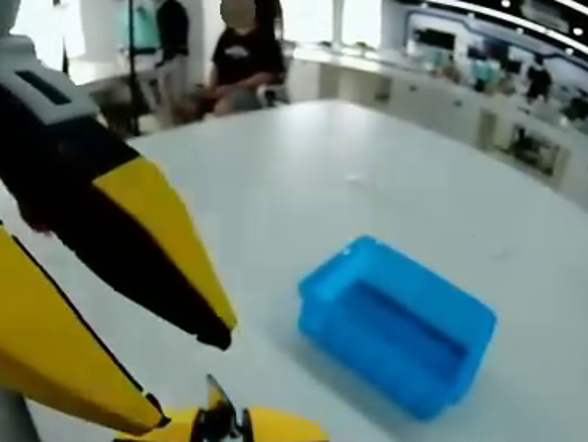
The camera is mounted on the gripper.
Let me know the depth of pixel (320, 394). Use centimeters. 25.5 centimeters
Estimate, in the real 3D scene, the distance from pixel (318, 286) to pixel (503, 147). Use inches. 164.7 inches
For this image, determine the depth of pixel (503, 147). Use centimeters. 348.5 centimeters
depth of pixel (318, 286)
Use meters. 0.312 meters
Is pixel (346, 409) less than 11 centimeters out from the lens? No
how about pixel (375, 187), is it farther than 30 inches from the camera No
